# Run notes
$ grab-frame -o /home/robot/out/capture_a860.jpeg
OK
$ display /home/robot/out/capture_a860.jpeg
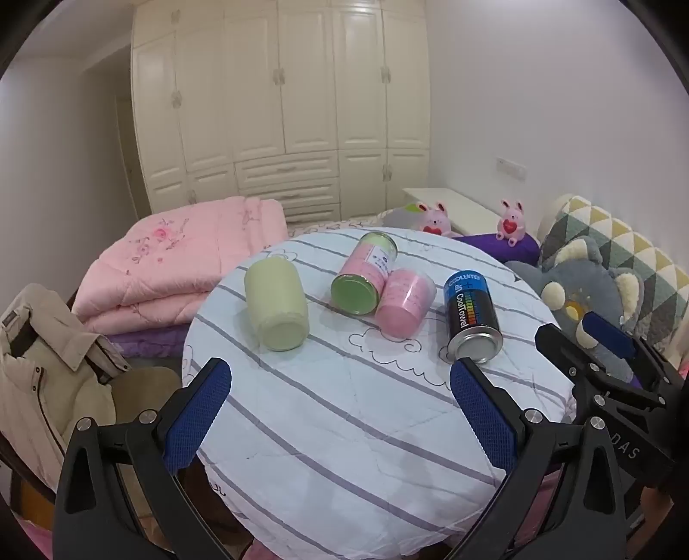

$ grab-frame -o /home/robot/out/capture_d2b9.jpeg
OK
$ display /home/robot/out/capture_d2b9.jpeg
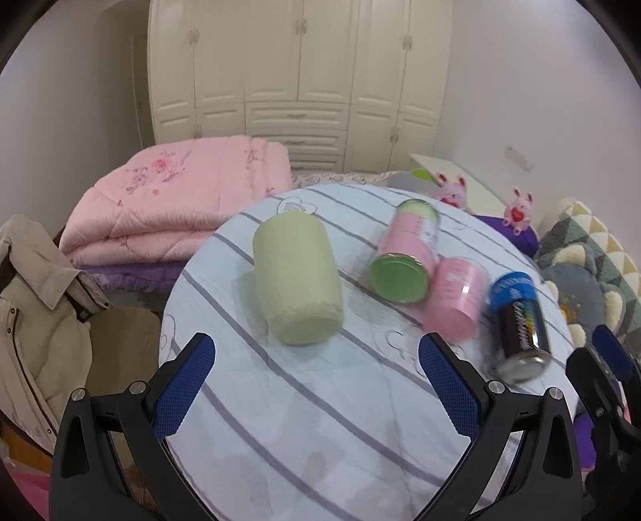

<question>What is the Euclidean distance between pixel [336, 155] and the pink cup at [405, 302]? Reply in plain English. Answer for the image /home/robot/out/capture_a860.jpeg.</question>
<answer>From pixel [336, 155] to the pink cup at [405, 302] it is 1898 millimetres.</answer>
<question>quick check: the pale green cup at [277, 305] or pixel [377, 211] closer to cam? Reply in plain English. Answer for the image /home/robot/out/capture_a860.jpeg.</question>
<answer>Measured from the camera, the closer of the pale green cup at [277, 305] and pixel [377, 211] is the pale green cup at [277, 305].</answer>
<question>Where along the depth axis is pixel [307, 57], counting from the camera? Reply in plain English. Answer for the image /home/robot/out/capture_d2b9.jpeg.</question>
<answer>The image puts pixel [307, 57] at a depth of 1320 millimetres.</answer>
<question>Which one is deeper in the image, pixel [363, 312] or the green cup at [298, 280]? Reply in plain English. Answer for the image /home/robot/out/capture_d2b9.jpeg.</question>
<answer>Checking the green cup at [298, 280] against pixel [363, 312], the farther from the camera turns out to be pixel [363, 312].</answer>
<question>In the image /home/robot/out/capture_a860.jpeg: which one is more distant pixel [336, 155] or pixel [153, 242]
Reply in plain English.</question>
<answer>Out of pixel [336, 155] and pixel [153, 242], the one further from the camera is pixel [336, 155].</answer>
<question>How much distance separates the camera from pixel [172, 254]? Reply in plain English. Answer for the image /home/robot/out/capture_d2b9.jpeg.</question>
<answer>The distance between the lens and pixel [172, 254] is 726 millimetres.</answer>
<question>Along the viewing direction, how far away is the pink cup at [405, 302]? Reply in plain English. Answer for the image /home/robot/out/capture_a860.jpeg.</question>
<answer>The image puts the pink cup at [405, 302] at a depth of 299 millimetres.</answer>
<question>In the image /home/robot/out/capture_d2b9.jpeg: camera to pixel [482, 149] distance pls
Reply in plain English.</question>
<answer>The distance between the lens and pixel [482, 149] is 1237 millimetres.</answer>
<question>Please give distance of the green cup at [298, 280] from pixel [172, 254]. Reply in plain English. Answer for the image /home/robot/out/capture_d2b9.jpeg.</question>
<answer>Going straight from the green cup at [298, 280] to pixel [172, 254] covers 707 millimetres.</answer>
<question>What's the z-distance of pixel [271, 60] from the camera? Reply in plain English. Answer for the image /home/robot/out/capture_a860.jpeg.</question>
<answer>Measured from the camera, pixel [271, 60] is 1368 millimetres away.</answer>
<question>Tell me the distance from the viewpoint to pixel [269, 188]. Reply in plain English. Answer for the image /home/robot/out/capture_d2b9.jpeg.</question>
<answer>In camera coordinates, pixel [269, 188] has a depth of 939 millimetres.</answer>
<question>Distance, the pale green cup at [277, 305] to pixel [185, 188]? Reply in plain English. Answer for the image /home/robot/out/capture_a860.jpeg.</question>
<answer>The distance of the pale green cup at [277, 305] from pixel [185, 188] is about 2027 millimetres.</answer>
